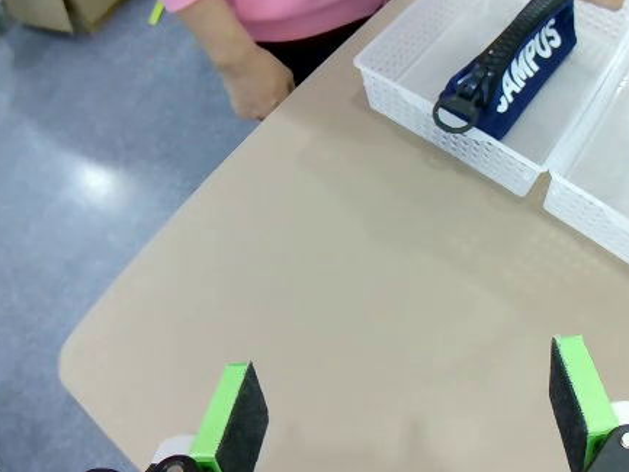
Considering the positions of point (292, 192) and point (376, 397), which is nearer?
point (376, 397)

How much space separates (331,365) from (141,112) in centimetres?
157.5

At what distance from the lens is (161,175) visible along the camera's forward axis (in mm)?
1662

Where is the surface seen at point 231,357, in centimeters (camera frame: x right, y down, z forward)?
(-7.7, 11.1, 47.1)

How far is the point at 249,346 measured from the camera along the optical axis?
1.553 ft

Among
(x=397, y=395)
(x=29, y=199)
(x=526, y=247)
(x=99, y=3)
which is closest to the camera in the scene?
(x=397, y=395)

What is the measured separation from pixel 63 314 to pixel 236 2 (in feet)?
4.06

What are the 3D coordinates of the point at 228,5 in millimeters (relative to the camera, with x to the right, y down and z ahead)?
(-107, -274, 587)

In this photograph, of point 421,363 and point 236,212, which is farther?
point 236,212

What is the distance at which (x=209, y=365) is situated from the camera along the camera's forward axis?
47.1 centimetres

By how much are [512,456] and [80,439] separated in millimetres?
1322

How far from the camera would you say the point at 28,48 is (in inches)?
81.66

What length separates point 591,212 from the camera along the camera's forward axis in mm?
423

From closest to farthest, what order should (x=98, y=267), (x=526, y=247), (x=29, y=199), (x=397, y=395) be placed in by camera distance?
1. (x=397, y=395)
2. (x=526, y=247)
3. (x=98, y=267)
4. (x=29, y=199)

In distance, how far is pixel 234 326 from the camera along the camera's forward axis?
1.582 feet

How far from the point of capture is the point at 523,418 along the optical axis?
0.41 meters

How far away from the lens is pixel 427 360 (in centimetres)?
44.5

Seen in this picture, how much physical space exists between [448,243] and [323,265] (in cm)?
11.9

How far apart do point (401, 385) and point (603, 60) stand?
449 millimetres

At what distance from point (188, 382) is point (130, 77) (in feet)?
5.55

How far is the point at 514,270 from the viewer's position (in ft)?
1.53

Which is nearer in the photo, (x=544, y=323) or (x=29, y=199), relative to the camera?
(x=544, y=323)

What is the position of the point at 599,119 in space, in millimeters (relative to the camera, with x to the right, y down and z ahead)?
(312, -127, 513)
